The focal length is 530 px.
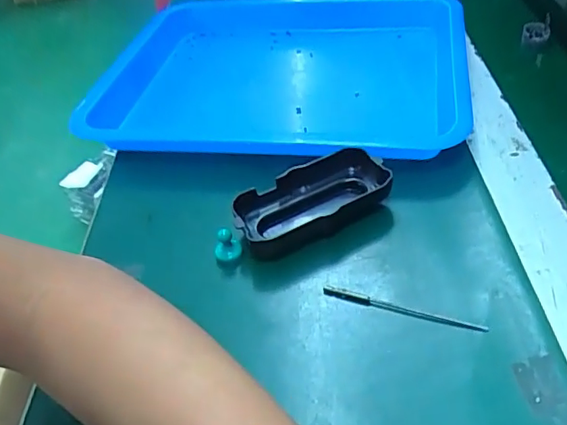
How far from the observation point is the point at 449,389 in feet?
0.896

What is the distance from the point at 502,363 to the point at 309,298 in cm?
11.8

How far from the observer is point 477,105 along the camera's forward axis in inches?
17.89

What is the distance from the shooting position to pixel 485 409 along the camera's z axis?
262mm

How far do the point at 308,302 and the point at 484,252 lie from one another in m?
0.117

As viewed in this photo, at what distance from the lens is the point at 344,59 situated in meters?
0.610

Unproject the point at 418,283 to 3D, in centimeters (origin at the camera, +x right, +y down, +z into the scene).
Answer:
(8.5, 4.5, 32.7)

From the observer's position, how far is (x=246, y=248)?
0.364m

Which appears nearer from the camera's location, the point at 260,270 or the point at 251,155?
the point at 260,270

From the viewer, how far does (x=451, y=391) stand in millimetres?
272

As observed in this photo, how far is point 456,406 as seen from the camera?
266 mm

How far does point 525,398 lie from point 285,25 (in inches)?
18.67

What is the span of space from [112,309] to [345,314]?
0.135m

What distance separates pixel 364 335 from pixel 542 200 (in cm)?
16.6

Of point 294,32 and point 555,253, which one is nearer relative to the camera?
point 555,253

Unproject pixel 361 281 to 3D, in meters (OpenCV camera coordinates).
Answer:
(0.050, 0.043, 0.333)

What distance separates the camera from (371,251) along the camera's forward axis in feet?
1.167

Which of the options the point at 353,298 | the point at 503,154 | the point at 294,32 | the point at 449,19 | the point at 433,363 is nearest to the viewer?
the point at 433,363

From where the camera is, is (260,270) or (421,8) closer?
(260,270)

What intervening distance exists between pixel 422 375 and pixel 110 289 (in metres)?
0.169

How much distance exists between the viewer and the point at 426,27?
56.1 centimetres

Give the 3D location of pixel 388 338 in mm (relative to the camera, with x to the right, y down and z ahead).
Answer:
(61, 72, 301)

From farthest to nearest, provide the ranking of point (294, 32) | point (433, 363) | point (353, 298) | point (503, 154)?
1. point (294, 32)
2. point (503, 154)
3. point (353, 298)
4. point (433, 363)
